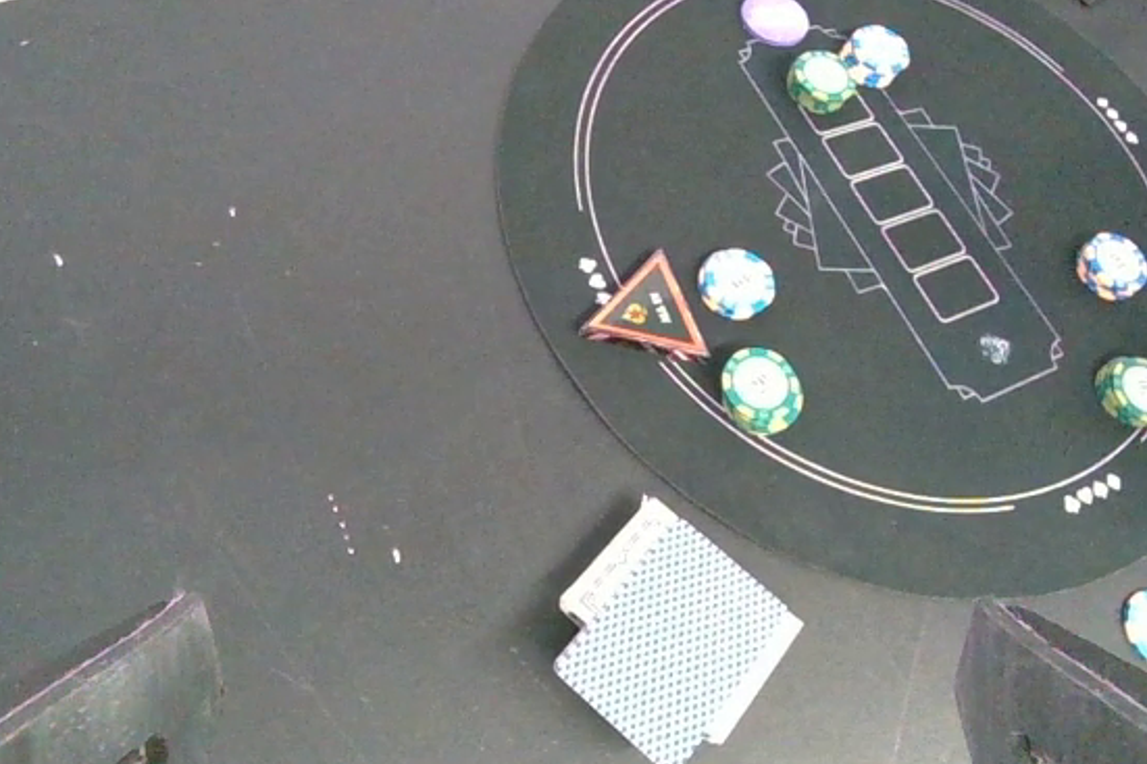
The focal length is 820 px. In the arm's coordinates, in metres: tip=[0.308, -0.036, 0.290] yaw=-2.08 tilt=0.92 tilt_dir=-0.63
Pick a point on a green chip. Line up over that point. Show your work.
Green chip: at (758, 384)
Going straight down, the gripper lands at: (484, 741)
Error right in the image ≈ 0.127 m
Error up in the image ≈ 0.167 m
Image right, in the arm's axes = (cos(yaw), sin(yaw)) = (cos(-2.08), sin(-2.08)) = (-0.487, -0.873)
Image up, in the arm's axes = (-sin(yaw), cos(yaw)) = (0.873, -0.487)
Move = error right * image right + error up * image up = 0.127 * (-0.487, -0.873) + 0.167 * (0.873, -0.487) = (0.084, -0.192) m
Goal = tip + move = (0.308, -0.036) + (0.084, -0.192) = (0.392, -0.228) m
Length of the move = sqrt(0.084^2 + (-0.192)^2) = 0.210 m
Lined up before moving (within 0.02 m)? 0.210 >= 0.02, so no
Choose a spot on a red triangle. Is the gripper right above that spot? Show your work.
Red triangle: at (648, 315)
Going straight down, the gripper lands at: (484, 741)
Error right in the image ≈ 0.071 m
Error up in the image ≈ 0.205 m
Image right, in the arm's axes = (cos(yaw), sin(yaw)) = (cos(-2.08), sin(-2.08)) = (-0.487, -0.873)
Image up, in the arm's axes = (-sin(yaw), cos(yaw)) = (0.873, -0.487)
Move = error right * image right + error up * image up = 0.071 * (-0.487, -0.873) + 0.205 * (0.873, -0.487) = (0.144, -0.162) m
Goal = tip + move = (0.308, -0.036) + (0.144, -0.162) = (0.452, -0.198) m
Length of the move = sqrt(0.144^2 + (-0.162)^2) = 0.217 m
Lined up (within 0.02 m)? 0.217 >= 0.02, so no
